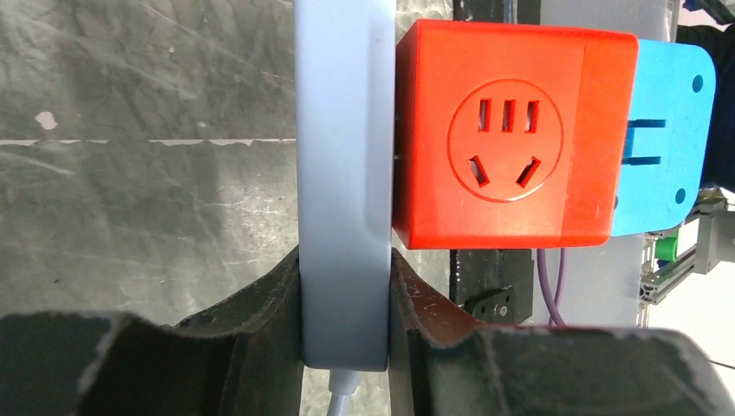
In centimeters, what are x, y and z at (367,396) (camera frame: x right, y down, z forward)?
(0.1, 14.1, 28.2)

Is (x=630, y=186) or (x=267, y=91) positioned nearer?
(x=630, y=186)

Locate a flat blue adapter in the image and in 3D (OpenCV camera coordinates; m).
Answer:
(669,143), at (0.106, -0.023, 0.129)

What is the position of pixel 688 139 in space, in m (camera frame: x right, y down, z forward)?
(0.115, -0.025, 0.132)

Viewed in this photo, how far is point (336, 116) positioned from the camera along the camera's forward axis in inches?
3.84

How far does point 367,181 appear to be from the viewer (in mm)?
101

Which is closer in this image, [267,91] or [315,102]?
[315,102]

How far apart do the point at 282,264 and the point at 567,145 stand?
89mm

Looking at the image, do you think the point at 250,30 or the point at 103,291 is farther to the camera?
the point at 250,30

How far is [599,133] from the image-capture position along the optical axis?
98 mm

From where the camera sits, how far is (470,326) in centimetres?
7.5

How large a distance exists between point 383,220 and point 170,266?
0.447 feet

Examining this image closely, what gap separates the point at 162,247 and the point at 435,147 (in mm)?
153

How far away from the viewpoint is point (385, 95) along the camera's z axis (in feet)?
0.32

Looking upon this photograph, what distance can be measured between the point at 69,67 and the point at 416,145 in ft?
0.51

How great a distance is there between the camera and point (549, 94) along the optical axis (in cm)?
9.4

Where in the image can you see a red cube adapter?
(510, 130)

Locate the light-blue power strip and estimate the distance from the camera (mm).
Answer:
[342, 156], 100 mm

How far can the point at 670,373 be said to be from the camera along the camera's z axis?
0.03 m

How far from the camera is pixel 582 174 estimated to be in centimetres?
9.9
